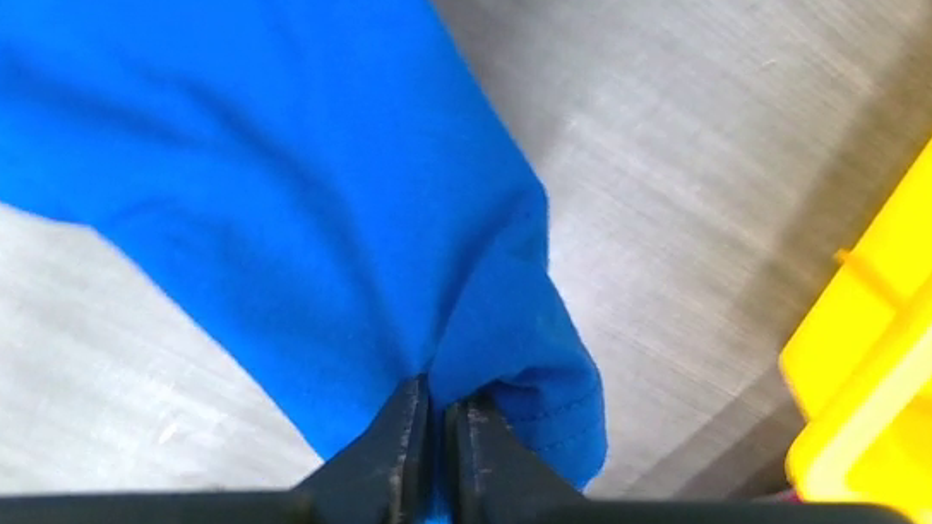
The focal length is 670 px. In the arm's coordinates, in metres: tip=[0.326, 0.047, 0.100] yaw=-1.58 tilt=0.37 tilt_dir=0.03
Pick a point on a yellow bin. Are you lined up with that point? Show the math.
Yellow bin: at (893, 360)
Spot straight below the gripper: (443, 393)
Offset right in the image ≈ 0.117 m
Offset up in the image ≈ -0.007 m (as if seen from straight overhead; perspective puts the point's pixel above the landing spot)
Image right, in the arm's axes = (cos(yaw), sin(yaw)) = (cos(-1.58), sin(-1.58)) = (-0.009, -1.000)
Image up, in the arm's axes = (-sin(yaw), cos(yaw)) = (1.000, -0.009)
Move = offset right × image right + offset up × image up = 0.117 × (-0.009, -1.000) + (-0.007) × (1.000, -0.009) = (-0.008, -0.117) m
Goal = tip + move = (0.326, 0.047) + (-0.008, -0.117) = (0.318, -0.070) m
Distance to move = √((-0.008)² + (-0.117)²) = 0.117 m
Lined up (within 0.02 m)? 0.117 ≥ 0.02, so no
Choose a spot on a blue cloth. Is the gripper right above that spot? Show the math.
Blue cloth: at (227, 86)
Spot straight below the gripper: (443, 393)
Offset right in the image ≈ -0.064 m
Offset up in the image ≈ 0.052 m
Image right, in the arm's axes = (cos(yaw), sin(yaw)) = (cos(-1.58), sin(-1.58)) = (-0.009, -1.000)
Image up, in the arm's axes = (-sin(yaw), cos(yaw)) = (1.000, -0.009)
Move = offset right × image right + offset up × image up = -0.064 × (-0.009, -1.000) + 0.052 × (1.000, -0.009) = (0.053, 0.064) m
Goal = tip + move = (0.326, 0.047) + (0.053, 0.064) = (0.379, 0.111) m
Distance to move = √(0.053² + 0.064²) = 0.083 m
Lined up (within 0.02 m)? 0.083 ≥ 0.02, so no
